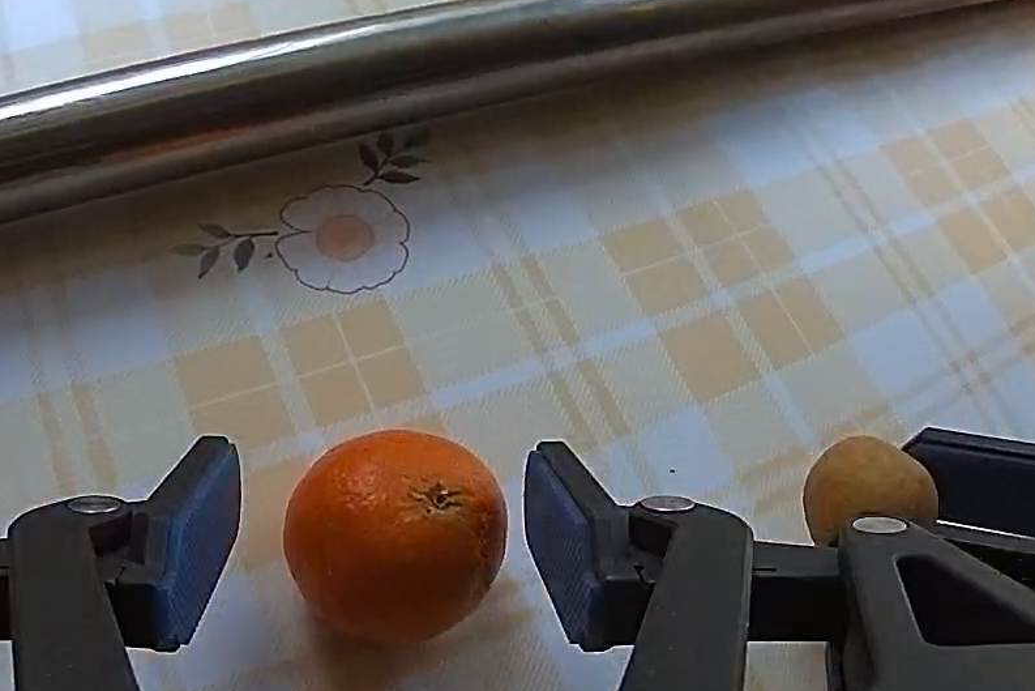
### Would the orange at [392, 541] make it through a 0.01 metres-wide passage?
Nope

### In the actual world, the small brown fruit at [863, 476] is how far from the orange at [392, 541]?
Roughly 0.099 metres

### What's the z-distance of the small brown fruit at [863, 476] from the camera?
Roughly 0.169 metres

